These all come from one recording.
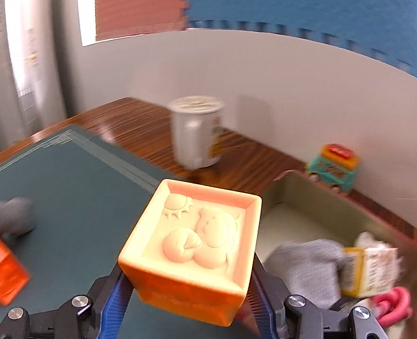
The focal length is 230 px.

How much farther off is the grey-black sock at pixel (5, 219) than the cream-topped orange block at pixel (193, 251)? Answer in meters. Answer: 0.109 meters
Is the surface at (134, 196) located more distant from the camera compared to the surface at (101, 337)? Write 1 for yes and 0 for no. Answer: 1
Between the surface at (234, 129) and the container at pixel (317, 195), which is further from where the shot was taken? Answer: The surface at (234, 129)
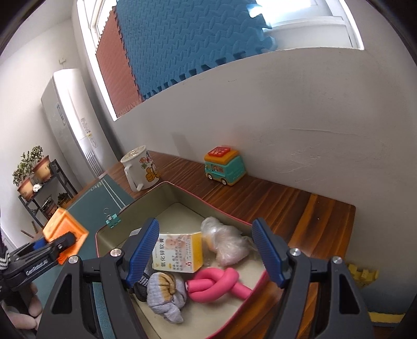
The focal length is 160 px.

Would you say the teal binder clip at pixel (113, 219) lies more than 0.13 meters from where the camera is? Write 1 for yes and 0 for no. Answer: 1
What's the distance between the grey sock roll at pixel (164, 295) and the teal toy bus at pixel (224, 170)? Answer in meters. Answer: 0.235 meters
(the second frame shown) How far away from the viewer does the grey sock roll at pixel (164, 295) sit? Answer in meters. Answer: 0.136 meters
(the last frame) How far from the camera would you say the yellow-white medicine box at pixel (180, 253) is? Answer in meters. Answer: 0.156 meters
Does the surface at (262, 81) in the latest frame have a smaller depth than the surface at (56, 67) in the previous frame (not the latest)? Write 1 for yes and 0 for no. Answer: 1
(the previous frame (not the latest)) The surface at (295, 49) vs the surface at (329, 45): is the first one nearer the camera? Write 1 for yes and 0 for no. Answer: 0
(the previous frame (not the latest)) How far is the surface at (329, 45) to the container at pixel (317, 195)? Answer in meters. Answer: 0.236 meters
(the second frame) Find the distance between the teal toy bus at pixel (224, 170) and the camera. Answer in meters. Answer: 0.304 meters
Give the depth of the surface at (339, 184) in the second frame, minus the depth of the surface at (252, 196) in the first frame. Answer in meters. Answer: 0.069 meters
